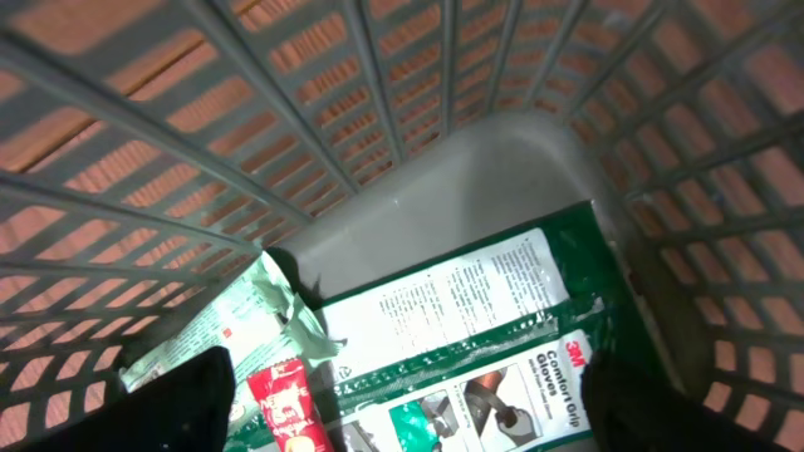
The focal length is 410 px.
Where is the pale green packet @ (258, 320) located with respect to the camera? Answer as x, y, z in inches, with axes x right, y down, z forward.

(-3.5, 2.3, 9.8)

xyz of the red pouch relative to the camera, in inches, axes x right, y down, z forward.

(-2.9, 3.6, 9.3)

